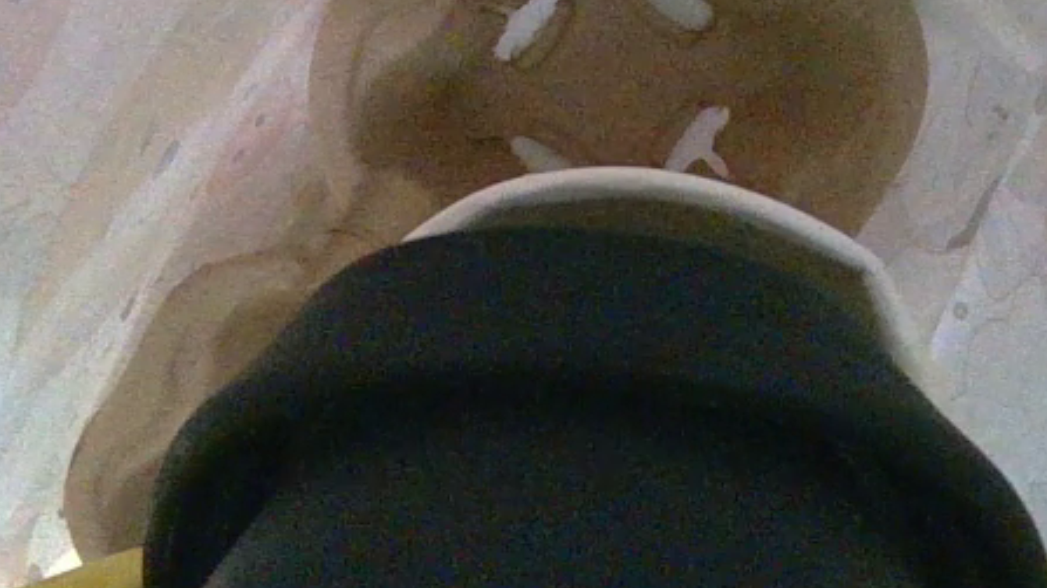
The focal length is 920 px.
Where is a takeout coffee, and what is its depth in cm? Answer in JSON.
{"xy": [600, 460], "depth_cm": 6.7}
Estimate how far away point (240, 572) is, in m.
0.07
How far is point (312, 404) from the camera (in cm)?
7.4
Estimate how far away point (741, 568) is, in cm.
6.2
